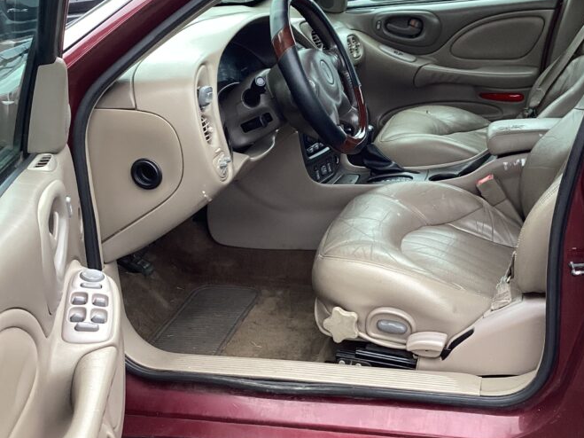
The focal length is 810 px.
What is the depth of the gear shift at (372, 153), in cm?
225.2
